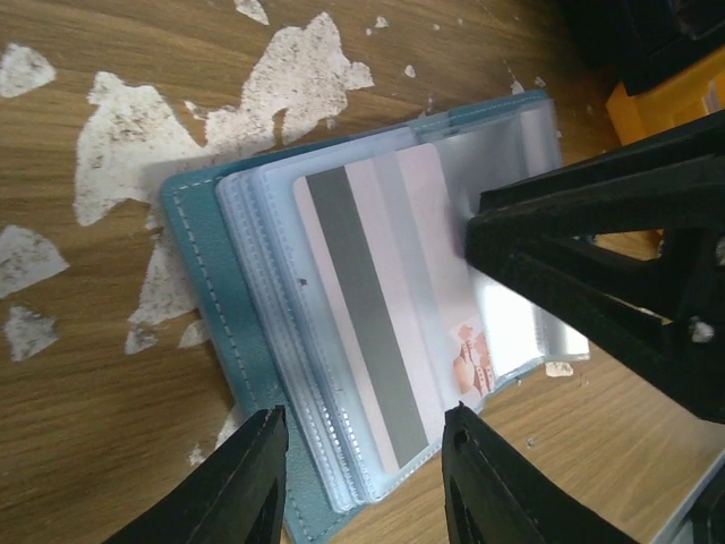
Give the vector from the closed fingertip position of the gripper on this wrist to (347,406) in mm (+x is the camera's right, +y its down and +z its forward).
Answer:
(-4, 0, 23)

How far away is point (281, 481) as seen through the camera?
98 millimetres

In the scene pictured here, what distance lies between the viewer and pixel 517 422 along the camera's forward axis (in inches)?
7.38

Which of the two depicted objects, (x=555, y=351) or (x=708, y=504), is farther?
(x=708, y=504)

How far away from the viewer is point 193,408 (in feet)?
0.348

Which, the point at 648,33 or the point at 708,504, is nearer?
the point at 648,33

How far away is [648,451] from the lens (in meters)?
0.275

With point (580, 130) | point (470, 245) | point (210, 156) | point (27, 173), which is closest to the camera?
point (27, 173)

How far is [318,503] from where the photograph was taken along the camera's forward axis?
12.0 cm

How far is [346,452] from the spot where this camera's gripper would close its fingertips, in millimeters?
28

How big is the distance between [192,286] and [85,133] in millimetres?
40

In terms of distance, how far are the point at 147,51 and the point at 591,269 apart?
14.4 centimetres

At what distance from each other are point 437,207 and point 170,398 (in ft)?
0.301

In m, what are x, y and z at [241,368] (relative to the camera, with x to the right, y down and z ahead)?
(-0.029, 0.023, 0.110)

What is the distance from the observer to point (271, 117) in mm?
120

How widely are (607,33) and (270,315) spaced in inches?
7.92

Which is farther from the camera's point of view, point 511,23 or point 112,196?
point 511,23

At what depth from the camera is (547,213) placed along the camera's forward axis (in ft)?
0.388

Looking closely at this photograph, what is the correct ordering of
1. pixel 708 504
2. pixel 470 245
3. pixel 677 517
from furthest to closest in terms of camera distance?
pixel 708 504 > pixel 677 517 > pixel 470 245

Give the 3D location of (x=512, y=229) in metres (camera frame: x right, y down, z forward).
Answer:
(0.043, -0.013, 0.126)

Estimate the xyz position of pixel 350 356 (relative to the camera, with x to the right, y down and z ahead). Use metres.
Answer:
(-0.003, 0.021, 0.119)

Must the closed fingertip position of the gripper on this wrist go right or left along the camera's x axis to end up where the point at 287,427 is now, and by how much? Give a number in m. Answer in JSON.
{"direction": "left", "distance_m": 0.019}

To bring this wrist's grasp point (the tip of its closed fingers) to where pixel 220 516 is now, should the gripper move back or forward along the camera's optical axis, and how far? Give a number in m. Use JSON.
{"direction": "back", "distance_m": 0.035}

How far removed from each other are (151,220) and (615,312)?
0.123m

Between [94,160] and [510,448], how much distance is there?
10.0 centimetres

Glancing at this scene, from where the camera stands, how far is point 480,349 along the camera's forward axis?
0.150 meters

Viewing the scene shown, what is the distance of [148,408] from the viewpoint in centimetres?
10.0
